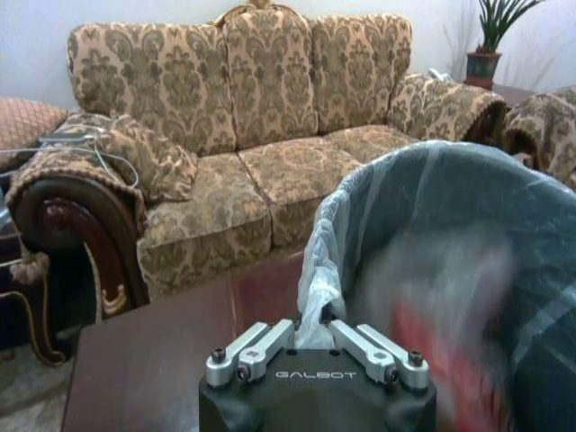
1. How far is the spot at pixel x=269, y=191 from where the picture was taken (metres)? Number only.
1.32
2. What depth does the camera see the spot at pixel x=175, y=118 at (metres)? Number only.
1.54
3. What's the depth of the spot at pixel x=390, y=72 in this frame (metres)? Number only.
2.00
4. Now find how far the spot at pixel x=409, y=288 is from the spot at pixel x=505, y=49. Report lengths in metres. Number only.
3.49
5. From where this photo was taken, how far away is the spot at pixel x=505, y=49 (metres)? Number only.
2.84
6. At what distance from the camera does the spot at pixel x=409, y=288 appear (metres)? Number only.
0.28
